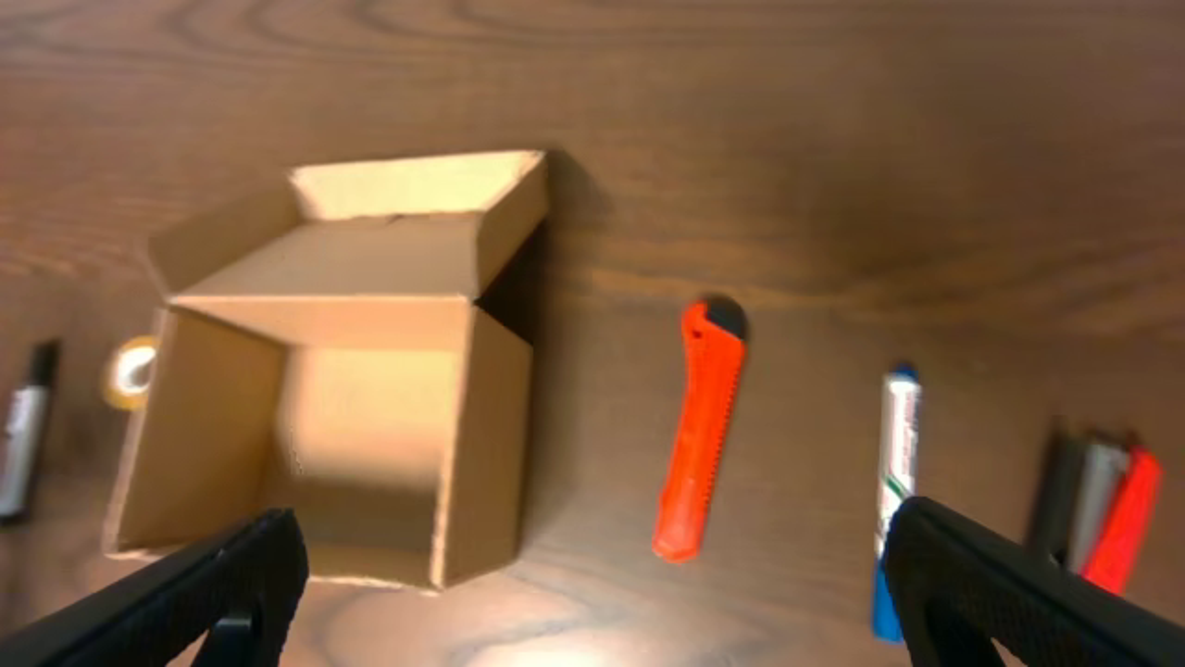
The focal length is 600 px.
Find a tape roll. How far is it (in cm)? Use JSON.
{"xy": [130, 367], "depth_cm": 43.8}
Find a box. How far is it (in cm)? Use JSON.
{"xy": [336, 408], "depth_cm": 40.9}
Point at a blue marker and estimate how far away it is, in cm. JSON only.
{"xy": [902, 388], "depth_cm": 32.1}
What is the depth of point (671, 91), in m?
0.412
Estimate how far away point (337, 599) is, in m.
0.378
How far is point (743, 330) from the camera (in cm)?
36.1
